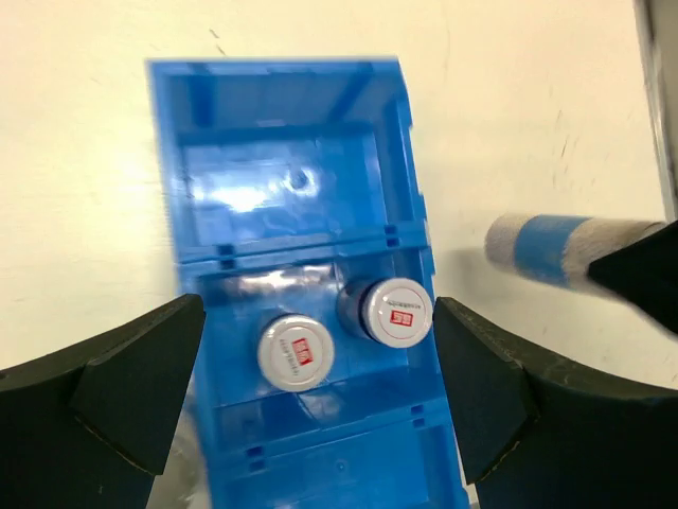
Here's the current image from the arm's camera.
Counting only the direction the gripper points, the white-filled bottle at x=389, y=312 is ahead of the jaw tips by 4.3 in.
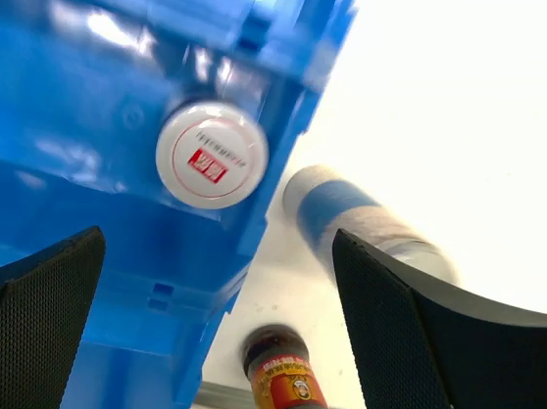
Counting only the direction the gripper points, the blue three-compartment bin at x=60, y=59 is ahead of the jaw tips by 6.5 in.
